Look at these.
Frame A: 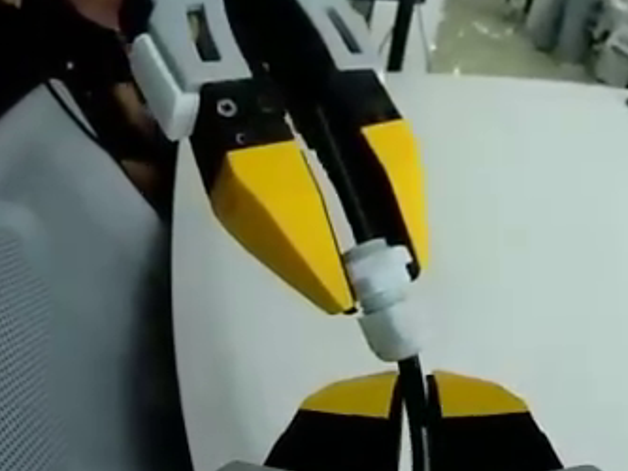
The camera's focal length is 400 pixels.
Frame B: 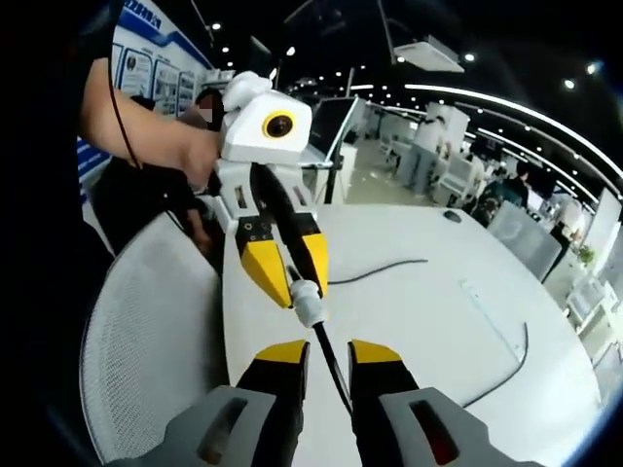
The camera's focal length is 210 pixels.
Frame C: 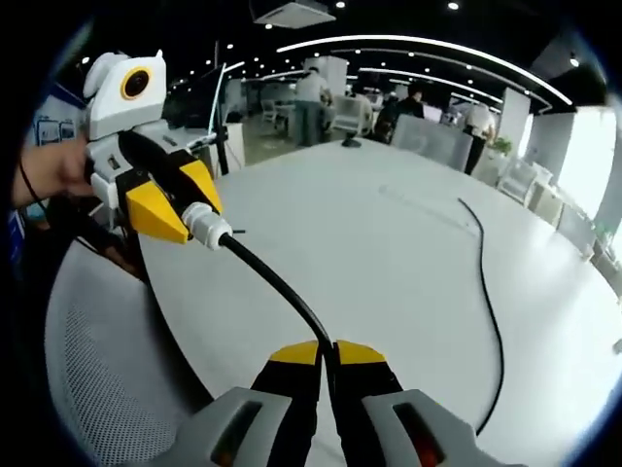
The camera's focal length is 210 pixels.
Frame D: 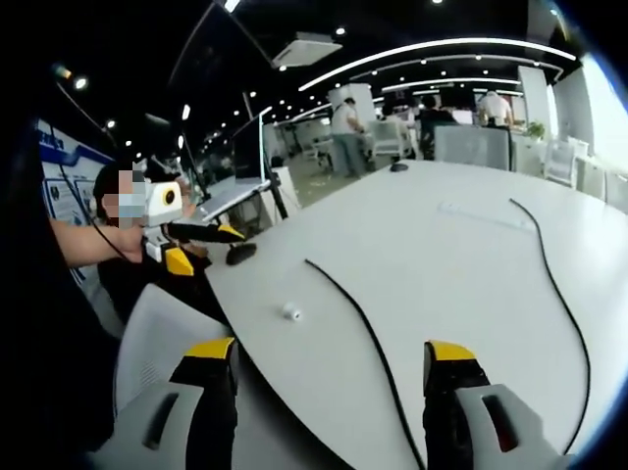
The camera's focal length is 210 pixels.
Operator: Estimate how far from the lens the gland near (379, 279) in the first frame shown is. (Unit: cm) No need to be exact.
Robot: About 10 centimeters
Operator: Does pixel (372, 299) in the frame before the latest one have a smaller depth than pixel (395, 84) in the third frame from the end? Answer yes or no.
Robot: Yes
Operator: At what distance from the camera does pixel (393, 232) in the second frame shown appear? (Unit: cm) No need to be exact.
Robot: About 63 centimeters
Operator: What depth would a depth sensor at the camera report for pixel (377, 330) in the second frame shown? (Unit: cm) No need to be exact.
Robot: About 33 centimeters
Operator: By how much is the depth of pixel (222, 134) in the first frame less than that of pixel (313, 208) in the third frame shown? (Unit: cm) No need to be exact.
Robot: 36 centimeters
